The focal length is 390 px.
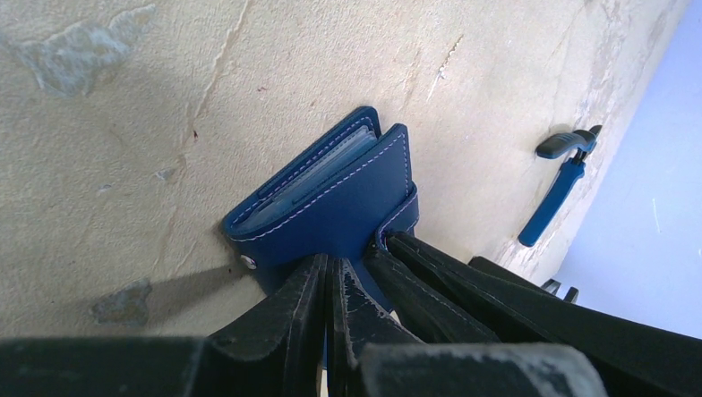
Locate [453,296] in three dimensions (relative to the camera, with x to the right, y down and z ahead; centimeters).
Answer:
(3.9, 3.7, 14.8)

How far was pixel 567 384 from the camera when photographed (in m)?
0.03

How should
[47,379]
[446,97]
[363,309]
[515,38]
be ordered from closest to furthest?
[47,379], [363,309], [446,97], [515,38]

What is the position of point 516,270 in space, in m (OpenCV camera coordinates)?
(0.202, 0.088, 0.472)

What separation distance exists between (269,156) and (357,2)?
0.198 ft

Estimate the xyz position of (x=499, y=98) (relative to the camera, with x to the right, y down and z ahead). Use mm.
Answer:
(93, -62, 242)

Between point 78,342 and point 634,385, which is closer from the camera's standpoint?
point 78,342

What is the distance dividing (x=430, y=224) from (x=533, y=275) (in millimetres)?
406

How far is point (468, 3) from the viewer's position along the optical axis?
6.97 inches

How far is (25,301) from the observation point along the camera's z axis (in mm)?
93

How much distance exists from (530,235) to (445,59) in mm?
291

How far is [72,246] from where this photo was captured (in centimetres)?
9.5

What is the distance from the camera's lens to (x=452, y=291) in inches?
5.79

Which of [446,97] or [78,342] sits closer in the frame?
[78,342]

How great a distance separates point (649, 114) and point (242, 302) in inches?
30.76

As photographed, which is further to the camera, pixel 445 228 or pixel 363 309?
pixel 445 228

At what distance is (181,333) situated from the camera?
0.435 ft

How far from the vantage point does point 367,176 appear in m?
0.15

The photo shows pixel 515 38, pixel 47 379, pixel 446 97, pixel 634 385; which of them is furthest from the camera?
pixel 515 38

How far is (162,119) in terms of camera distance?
0.10m

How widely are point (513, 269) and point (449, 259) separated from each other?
13.78 inches

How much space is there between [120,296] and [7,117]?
0.06 meters

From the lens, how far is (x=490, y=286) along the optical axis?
14.1cm
